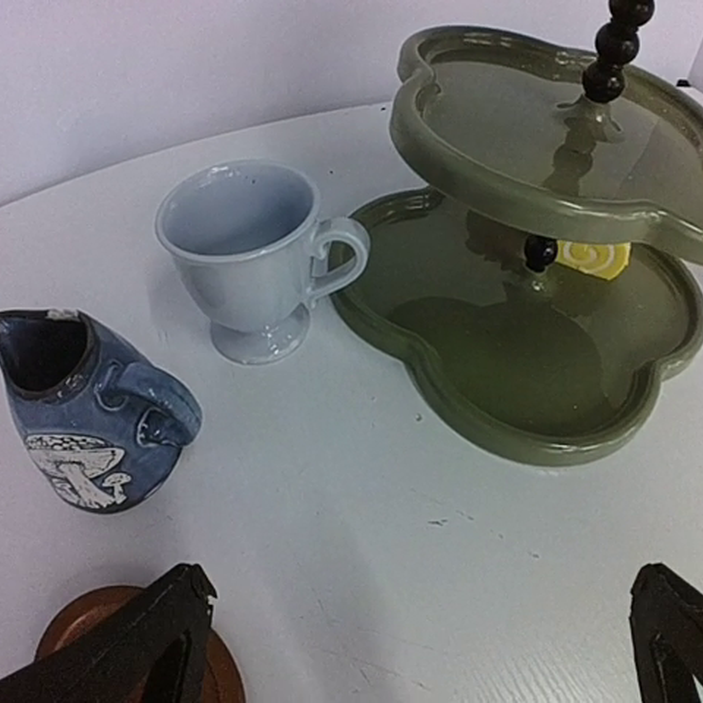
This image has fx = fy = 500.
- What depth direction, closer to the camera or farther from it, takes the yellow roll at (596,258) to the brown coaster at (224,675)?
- Closer
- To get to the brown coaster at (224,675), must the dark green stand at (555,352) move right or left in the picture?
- Left
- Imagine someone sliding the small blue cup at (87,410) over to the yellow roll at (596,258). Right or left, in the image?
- Right
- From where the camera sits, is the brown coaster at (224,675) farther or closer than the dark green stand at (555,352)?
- Closer
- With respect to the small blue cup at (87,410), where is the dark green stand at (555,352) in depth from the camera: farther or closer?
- Farther
